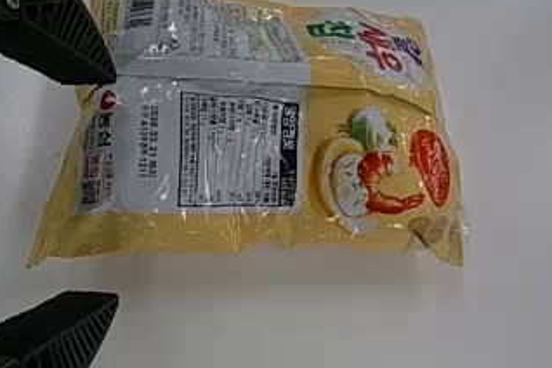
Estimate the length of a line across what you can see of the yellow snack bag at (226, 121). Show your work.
Physical span ≈ 20.6 cm
Endpoints: (81, 121), (442, 122)
Span in the image = √((442 - 81)² + (122 - 121)²) = 361 px
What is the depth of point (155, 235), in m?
0.177
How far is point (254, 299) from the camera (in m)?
0.216
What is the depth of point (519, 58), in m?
0.370
